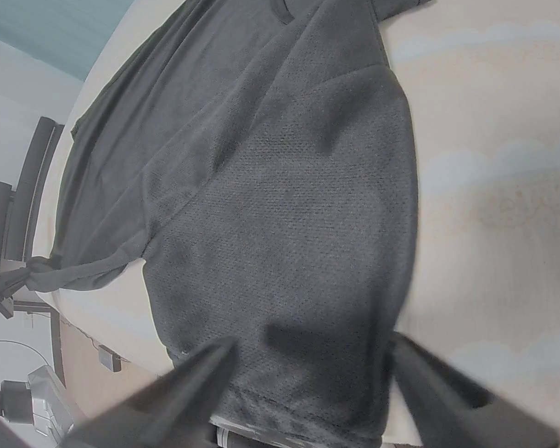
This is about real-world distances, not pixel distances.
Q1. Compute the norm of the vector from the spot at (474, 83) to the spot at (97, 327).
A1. Approx. 36.7 cm.

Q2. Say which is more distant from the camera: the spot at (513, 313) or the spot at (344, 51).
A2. The spot at (344, 51).

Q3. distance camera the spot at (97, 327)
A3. Approx. 21.4 cm.

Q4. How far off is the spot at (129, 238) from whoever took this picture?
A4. Approx. 18.3 cm.

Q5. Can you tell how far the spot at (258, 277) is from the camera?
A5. Approx. 13.6 cm.

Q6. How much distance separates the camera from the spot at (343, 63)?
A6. Approx. 10.1 cm.

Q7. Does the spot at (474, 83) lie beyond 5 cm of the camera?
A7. Yep.

